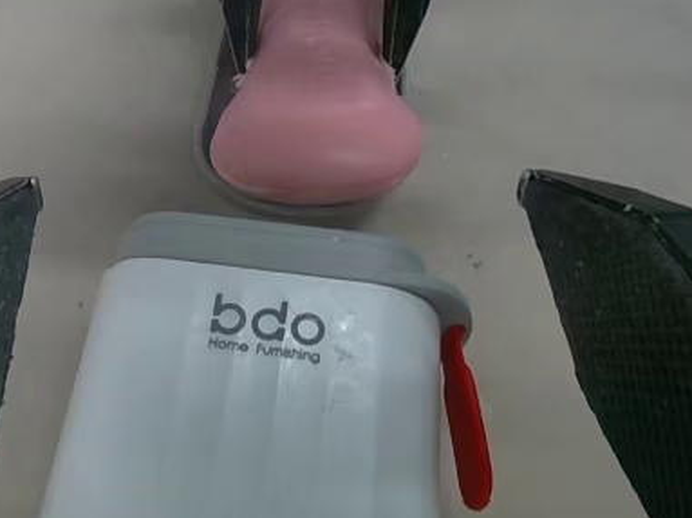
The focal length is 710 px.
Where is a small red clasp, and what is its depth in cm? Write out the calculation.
Position in the image: (461, 401)
Opposite edges: (450, 327), (480, 507)
Span in pixels = sqrt((480 - 450)^2 + (507 - 327)^2) = 182 px
Real span ≈ 3.0 cm
Depth = focal length * real span / span in pixels = 710 * 3.0 / 182 = 11.7 cm
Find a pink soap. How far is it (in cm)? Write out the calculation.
Position in the image: (317, 127)
Opposite edges: (253, 61), (414, 114)
Span in pixels = sqrt((414 - 253)^2 + (114 - 61)^2) = 169 px
Real span ≈ 4.0 cm
Depth = focal length * real span / span in pixels = 710 * 4.0 / 169 = 16.8 cm
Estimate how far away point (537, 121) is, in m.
0.20
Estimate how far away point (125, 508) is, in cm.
10.3
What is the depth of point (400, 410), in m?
0.11
